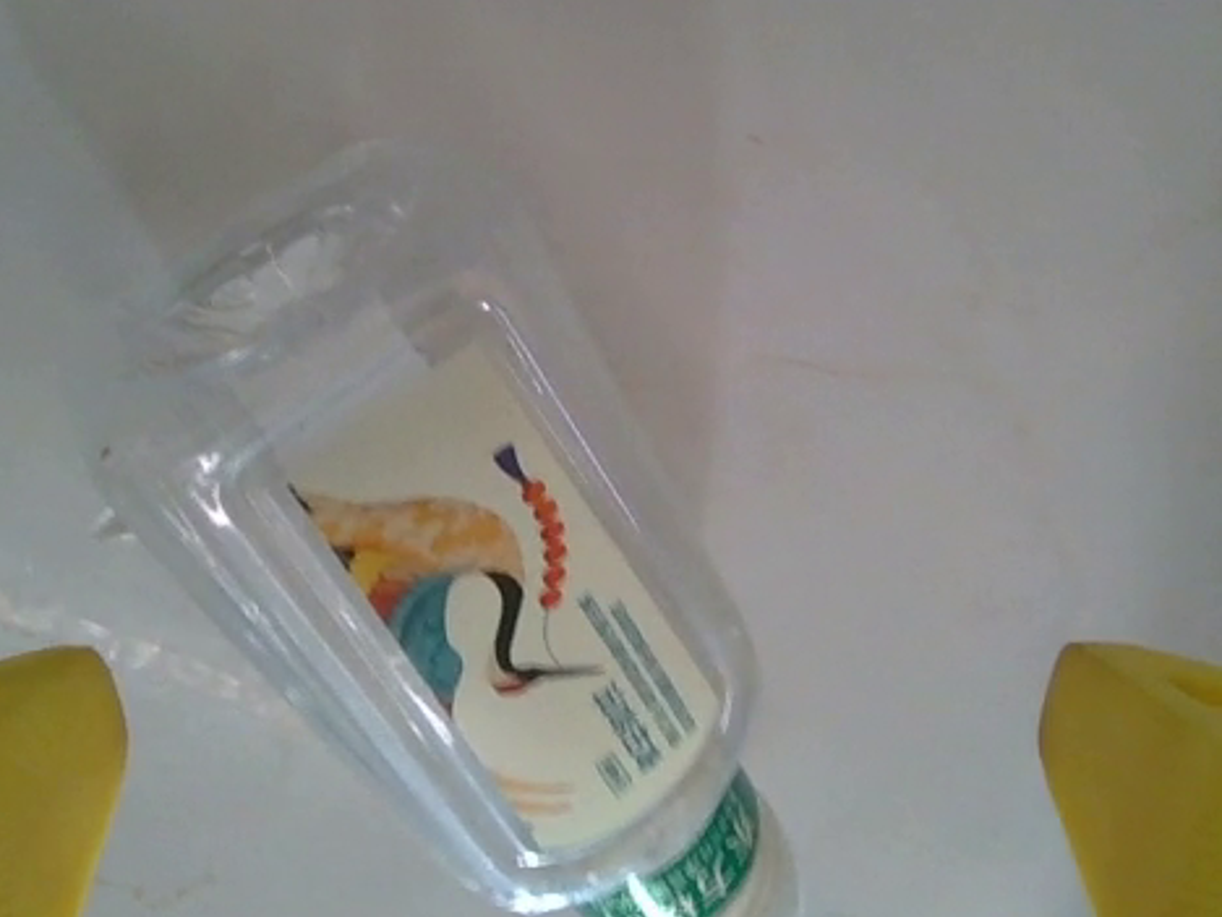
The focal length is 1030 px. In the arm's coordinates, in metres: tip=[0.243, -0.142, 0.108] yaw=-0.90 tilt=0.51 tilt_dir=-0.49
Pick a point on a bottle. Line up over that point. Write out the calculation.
Bottle: at (364, 432)
Going straight down, the gripper lands at: (461, 561)
Offset right in the picture ≈ -0.010 m
Offset up in the picture ≈ 0.018 m
Picture right, in the arm's axes = (cos(yaw), sin(yaw)) = (cos(-0.90), sin(-0.90)) = (0.622, -0.783)
Picture up, in the arm's axes = (-sin(yaw), cos(yaw)) = (0.783, 0.622)
Move = offset right * picture right + offset up * picture up = -0.010 * (0.622, -0.783) + 0.018 * (0.783, 0.622) = (0.008, 0.019) m
Goal = tip + move = (0.243, -0.142) + (0.008, 0.019) = (0.251, -0.123) m
Distance to move = sqrt(0.008^2 + 0.019^2) = 0.021 m
Lined up to begin with (within 0.02 m)? 0.021 >= 0.02, so no
